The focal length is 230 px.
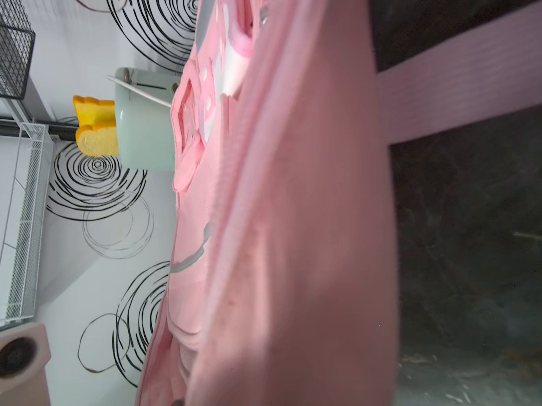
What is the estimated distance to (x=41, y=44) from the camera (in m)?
0.387

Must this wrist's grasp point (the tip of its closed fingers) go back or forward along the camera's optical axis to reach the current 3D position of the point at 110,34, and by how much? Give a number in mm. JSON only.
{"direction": "forward", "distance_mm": 298}

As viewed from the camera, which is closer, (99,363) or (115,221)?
(99,363)

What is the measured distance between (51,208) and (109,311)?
0.866 ft

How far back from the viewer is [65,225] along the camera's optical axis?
18.97 inches

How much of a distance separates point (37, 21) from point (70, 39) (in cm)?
4.6

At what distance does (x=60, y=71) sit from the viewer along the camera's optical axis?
430mm

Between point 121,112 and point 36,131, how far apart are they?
14.71 inches

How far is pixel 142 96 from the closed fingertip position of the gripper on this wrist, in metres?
0.361

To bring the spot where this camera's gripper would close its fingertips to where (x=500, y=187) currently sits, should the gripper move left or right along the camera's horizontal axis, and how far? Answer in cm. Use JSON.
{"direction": "right", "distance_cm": 9.1}

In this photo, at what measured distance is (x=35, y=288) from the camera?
1.369 feet

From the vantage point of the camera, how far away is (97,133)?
1.381ft

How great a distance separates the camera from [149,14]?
38.0 centimetres

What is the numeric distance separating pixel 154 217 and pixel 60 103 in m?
0.331

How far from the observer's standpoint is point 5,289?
0.383 meters

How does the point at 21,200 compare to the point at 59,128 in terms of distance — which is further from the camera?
the point at 59,128

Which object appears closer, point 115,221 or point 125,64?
point 125,64

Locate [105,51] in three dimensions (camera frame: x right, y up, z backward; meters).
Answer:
(-0.322, 0.276, -0.413)

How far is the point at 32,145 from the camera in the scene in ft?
1.524

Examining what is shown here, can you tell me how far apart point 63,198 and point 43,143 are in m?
0.128

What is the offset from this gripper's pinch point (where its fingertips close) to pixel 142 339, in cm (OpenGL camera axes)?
(-28.2, -23.7, -39.0)

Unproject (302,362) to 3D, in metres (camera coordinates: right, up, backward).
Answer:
(0.008, -0.038, -0.059)

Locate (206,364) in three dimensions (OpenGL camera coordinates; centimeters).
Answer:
(-1.7, -4.0, -5.8)

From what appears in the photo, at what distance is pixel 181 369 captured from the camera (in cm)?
16.0

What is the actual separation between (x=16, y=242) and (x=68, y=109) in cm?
30.6
